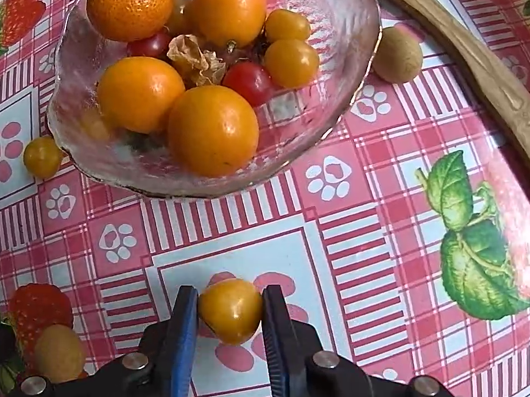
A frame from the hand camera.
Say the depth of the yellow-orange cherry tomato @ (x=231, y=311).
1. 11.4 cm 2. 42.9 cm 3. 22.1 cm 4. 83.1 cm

1

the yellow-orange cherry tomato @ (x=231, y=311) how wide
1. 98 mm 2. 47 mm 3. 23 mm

3

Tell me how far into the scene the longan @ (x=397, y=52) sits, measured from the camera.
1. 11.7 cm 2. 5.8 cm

1

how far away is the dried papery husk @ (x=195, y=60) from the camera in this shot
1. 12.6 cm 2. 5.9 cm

1

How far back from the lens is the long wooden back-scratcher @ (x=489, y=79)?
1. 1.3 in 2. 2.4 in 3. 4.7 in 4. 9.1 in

3

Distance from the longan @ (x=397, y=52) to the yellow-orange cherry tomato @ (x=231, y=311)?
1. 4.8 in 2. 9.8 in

1

